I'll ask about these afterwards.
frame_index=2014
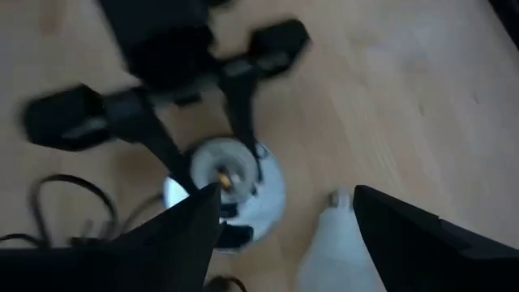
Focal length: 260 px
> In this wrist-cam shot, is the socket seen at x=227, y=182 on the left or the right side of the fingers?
Left.
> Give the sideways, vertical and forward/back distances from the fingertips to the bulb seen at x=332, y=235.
Right 5.0 cm, down 9.1 cm and forward 8.4 cm.
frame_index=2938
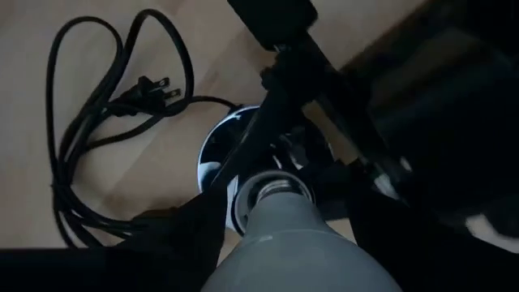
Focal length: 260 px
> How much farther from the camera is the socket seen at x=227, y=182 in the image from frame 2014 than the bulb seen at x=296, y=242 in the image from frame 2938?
14.6 cm.
